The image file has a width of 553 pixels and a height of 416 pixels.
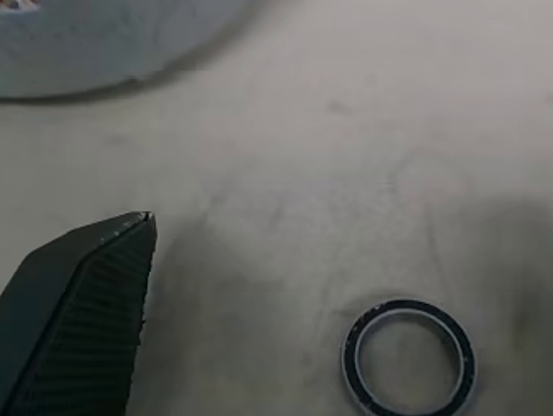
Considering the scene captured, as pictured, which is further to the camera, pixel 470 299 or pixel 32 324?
pixel 470 299

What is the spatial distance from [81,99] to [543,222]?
0.286 ft

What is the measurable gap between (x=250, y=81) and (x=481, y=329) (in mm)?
62

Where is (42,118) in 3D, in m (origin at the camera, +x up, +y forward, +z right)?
(0.017, 0.125, -0.044)

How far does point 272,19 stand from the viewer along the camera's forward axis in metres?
0.136

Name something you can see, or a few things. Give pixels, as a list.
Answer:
- small dark ring [408,363]

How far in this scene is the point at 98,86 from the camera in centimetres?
12.4

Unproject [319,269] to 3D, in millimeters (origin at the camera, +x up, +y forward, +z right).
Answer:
(-10, 107, 7)

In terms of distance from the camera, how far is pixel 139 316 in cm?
8.8

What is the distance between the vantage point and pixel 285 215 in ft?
0.369

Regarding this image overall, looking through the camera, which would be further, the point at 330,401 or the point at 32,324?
the point at 330,401

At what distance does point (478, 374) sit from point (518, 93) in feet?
0.182

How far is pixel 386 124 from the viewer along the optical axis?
12.1cm

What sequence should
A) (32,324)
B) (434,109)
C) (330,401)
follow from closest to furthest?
(32,324), (330,401), (434,109)

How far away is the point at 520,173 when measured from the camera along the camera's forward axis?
0.375 ft

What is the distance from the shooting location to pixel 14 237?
0.366ft

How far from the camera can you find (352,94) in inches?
4.91
